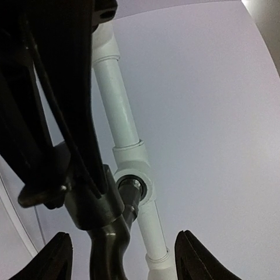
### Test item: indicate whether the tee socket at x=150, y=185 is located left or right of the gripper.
The tee socket at x=150, y=185 is positioned to the gripper's right.

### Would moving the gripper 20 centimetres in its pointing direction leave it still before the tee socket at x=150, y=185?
No

